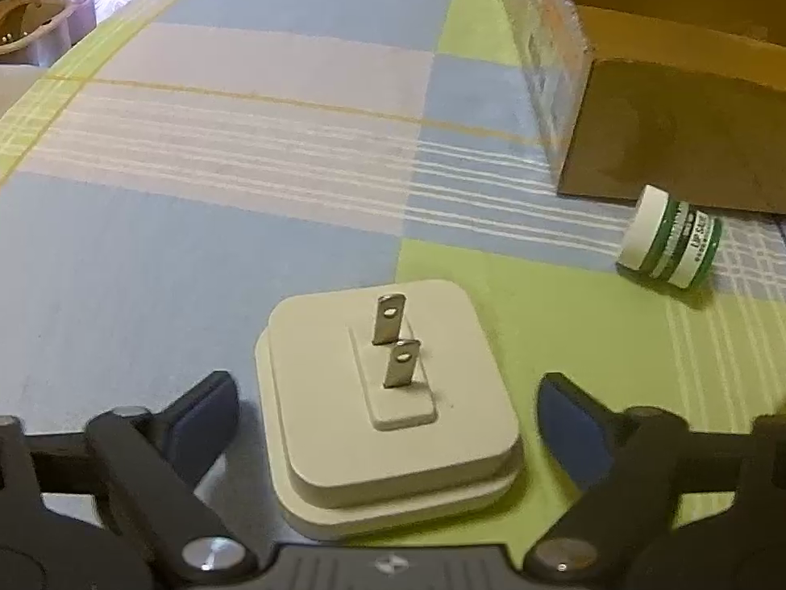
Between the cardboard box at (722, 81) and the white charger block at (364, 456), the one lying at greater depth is the cardboard box.
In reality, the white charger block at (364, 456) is 6 cm wide.
